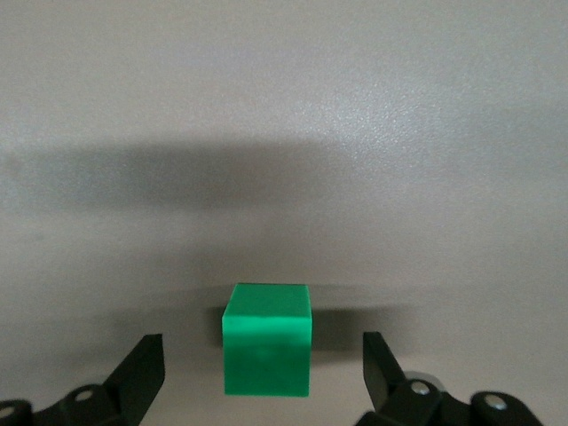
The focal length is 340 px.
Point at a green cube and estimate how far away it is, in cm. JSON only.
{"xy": [268, 351], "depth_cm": 13.5}
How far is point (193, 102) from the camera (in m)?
0.15
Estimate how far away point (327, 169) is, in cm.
15.4
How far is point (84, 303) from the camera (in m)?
0.17
